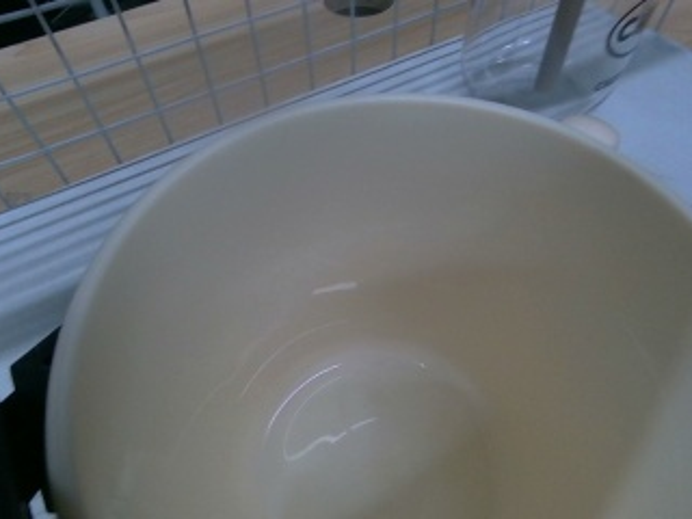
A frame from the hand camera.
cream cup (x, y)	(x=398, y=325)
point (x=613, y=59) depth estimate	187 mm.
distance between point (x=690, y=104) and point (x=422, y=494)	231 mm.
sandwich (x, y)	Can't see any sandwich.
